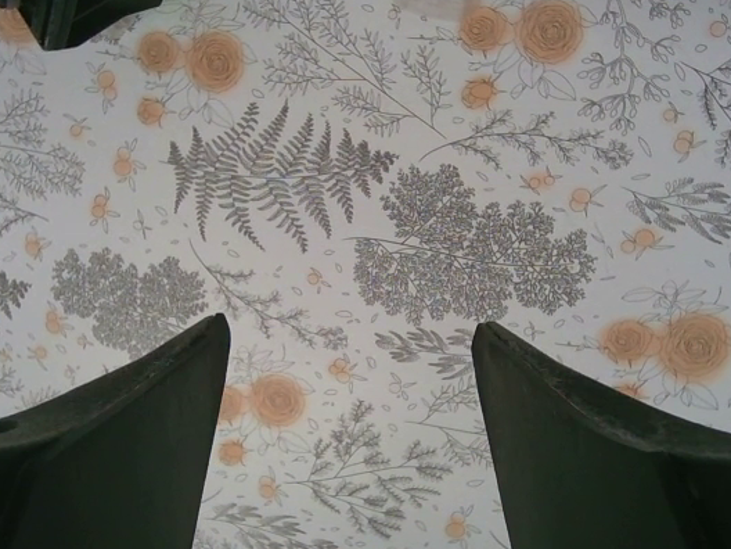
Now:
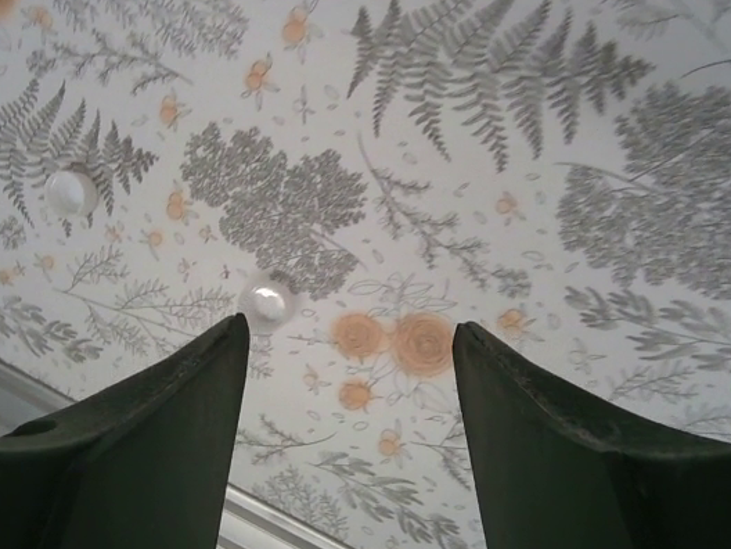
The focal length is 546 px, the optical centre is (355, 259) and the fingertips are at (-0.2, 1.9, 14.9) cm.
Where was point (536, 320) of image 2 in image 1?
[358, 364]
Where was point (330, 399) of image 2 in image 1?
[212, 460]
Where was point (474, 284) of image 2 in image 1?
[304, 344]
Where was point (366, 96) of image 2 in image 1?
[189, 209]
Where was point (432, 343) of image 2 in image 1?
[283, 397]
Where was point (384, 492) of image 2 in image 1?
[272, 530]
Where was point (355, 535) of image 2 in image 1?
out of view
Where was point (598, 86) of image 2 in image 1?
[362, 176]
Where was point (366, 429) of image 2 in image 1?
[246, 479]
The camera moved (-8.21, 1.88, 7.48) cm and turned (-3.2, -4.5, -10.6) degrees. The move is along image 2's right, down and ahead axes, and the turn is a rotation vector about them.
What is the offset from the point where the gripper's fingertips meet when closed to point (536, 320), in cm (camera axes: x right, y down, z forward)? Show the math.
Match in image 1: (358, 364)
Lens distortion: small
Corrected for the turn = (358, 364) rotated by (3.2, 4.5, 10.6) degrees = (384, 336)
Shift in x = 384 - 536 = -152 px
Pixels from centre = 384 - 355 = 29 px
Depth = (focal length · move right - pixels from centre · move ahead) / shift = (546 · (-8.21) - 29 · 7.48) / (-152) = (-4482.66 - 216.92) / (-152) = -4699.58 / (-152) = 30.9 cm
Right of the camera = (x - centre x) · depth / focal length = (536 - 355) · 30.9 / 546 = 10.2 cm
Down from the camera = (y - centre y) · depth / focal length = (320 - 259) · 30.9 / 546 = 3.5 cm
Offset = (right, down, depth) - fingertips = (10.2, 3.5, 30.9) - (-0.2, 1.9, 14.9) = (10.4, 1.6, 16.0) cm
Would the fingertips close on that exact spot? no
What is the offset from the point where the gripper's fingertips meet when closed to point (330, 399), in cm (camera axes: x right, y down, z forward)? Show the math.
Match in image 1: (212, 460)
Lens distortion: small
Corrected for the turn = (212, 460) rotated by (3.2, 4.5, 10.6) degrees = (229, 398)
Shift in x = 229 - 330 = -101 px
Pixels from centre = 229 - 355 = -126 px
Depth = (focal length · move right - pixels from centre · move ahead) / shift = (546 · (-8.21) - (-126) · 7.48) / (-101) = (-4482.66 - (-942.48)) / (-101) = -3540.18 / (-101) = 35.1 cm
Right of the camera = (x - centre x) · depth / focal length = (330 - 355) · 35.1 / 546 = -1.6 cm
Down from the camera = (y - centre y) · depth / focal length = (399 - 259) · 35.1 / 546 = 9.0 cm
Offset = (right, down, depth) - fingertips = (-1.6, 9.0, 35.1) - (-0.2, 1.9, 14.9) = (-1.4, 7.1, 20.2) cm
Would the fingertips close on that exact spot? no
